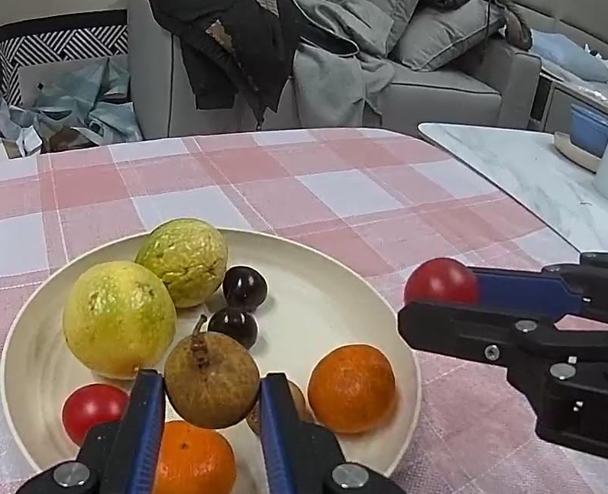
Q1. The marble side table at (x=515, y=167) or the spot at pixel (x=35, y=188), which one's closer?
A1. spot at pixel (x=35, y=188)

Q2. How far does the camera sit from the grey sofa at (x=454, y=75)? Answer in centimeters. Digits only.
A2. 155.5

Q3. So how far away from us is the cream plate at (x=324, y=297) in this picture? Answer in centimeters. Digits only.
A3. 27.5

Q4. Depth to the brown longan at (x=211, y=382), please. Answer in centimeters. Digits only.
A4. 11.1

